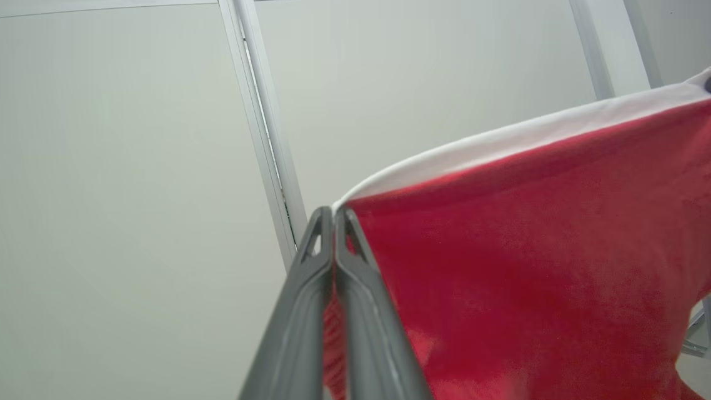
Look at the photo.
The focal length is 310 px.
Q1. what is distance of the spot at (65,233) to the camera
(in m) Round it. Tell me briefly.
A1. Roughly 0.54 m from the viewpoint.

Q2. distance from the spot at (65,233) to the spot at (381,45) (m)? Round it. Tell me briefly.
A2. I'd say 0.81 m.

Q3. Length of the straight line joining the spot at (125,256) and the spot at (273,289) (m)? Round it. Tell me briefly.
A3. Around 0.30 m, point to point.

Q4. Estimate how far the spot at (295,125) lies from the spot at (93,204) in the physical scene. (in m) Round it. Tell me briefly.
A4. Close to 0.44 m.

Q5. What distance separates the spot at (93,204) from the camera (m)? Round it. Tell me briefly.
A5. About 0.56 m.

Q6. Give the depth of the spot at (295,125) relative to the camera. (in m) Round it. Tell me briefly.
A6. 0.70 m from the camera.

